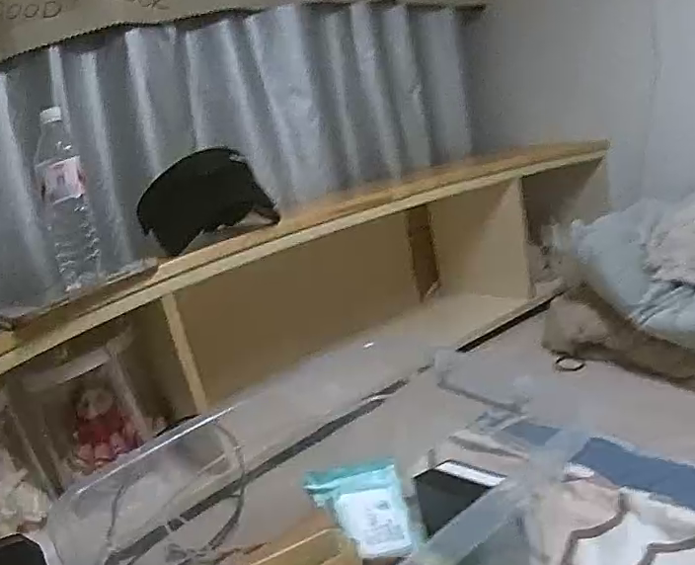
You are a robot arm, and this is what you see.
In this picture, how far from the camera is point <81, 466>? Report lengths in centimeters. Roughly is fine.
76 cm
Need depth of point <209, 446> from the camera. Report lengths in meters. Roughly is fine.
0.50 m
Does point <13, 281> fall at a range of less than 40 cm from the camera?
no
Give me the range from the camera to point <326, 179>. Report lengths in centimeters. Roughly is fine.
120 cm
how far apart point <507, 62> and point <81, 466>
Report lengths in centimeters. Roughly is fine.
128 cm
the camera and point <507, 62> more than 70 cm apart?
yes
